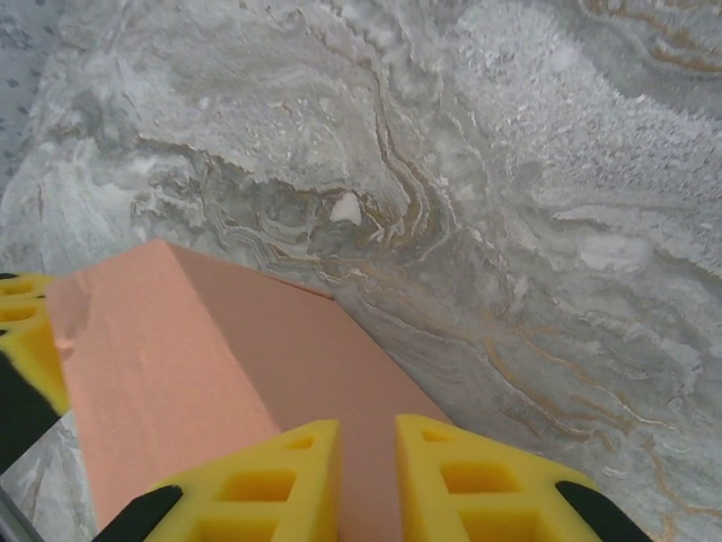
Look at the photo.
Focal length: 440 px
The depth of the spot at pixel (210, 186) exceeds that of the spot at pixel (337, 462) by twenty-three centimetres.
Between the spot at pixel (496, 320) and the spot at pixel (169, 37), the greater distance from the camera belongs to the spot at pixel (169, 37).
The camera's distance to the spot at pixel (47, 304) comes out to fourteen centimetres.
